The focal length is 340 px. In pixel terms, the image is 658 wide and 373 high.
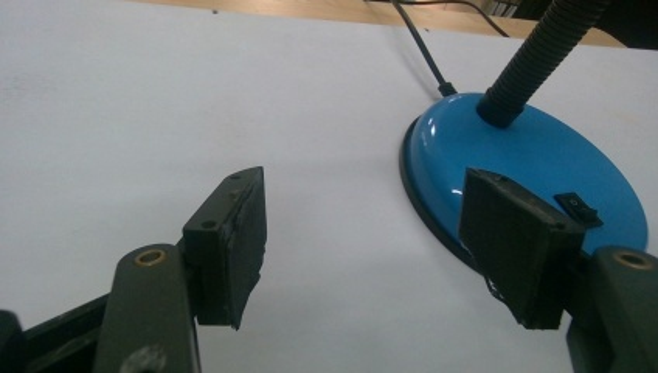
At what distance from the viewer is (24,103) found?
0.170m

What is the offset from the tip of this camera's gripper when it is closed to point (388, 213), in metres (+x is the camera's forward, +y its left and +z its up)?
(0.065, -0.021, -0.012)

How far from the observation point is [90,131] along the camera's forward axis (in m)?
0.168

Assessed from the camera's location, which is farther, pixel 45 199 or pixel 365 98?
pixel 365 98

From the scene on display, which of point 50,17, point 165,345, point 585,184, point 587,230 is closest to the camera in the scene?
point 165,345

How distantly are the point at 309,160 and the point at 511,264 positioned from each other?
0.124 m

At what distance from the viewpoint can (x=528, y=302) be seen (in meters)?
0.075

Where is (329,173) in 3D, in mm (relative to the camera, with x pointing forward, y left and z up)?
(185, 0, 7)

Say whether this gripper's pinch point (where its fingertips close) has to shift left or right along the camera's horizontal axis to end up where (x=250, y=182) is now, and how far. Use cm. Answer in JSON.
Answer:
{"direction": "left", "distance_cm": 3.1}

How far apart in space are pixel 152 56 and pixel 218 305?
20.2 cm

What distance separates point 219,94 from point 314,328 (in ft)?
0.488

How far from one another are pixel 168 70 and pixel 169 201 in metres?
0.102

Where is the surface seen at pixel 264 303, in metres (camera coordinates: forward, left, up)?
(0.133, 0.026, -0.046)

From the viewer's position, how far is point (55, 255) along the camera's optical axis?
0.417 ft

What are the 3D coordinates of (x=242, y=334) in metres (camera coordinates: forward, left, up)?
(0.124, 0.032, -0.055)

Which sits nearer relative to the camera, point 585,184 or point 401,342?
point 401,342

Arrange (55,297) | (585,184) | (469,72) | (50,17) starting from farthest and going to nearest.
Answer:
(469,72)
(50,17)
(585,184)
(55,297)

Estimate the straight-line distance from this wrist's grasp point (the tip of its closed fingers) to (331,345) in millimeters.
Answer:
62

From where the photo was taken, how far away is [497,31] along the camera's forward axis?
1.403 feet

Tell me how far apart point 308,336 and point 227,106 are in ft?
0.455

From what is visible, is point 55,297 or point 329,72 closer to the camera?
point 55,297

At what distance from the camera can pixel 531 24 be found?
1.558 ft

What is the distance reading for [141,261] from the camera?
0.067 metres

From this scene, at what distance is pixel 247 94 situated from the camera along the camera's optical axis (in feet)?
0.698

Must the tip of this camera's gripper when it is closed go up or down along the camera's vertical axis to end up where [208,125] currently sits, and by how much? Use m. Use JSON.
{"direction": "up", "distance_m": 0.036}

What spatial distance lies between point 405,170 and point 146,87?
15.9 centimetres

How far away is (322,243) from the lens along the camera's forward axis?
15.6 cm
